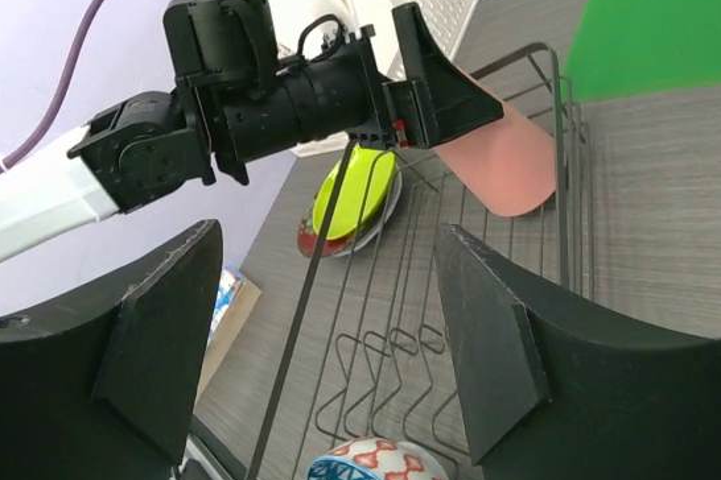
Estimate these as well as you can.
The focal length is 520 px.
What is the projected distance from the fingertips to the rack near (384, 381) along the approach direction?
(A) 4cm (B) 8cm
B
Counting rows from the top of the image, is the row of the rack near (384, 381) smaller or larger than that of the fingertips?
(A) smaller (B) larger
B
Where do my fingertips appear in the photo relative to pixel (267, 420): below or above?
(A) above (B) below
A
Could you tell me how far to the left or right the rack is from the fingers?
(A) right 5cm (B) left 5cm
A
